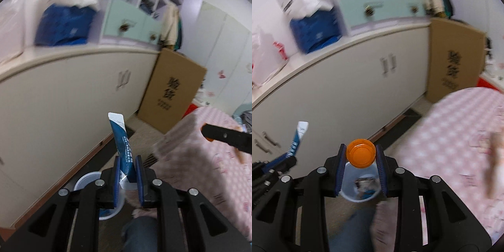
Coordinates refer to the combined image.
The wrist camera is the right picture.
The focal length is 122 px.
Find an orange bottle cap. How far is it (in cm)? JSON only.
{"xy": [360, 156], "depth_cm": 11.5}
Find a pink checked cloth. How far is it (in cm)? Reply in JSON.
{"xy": [458, 146], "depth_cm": 15.1}
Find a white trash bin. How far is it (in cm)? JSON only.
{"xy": [360, 190], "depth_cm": 73.7}
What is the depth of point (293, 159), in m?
0.16
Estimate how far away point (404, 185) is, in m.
0.06
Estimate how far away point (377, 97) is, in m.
0.74
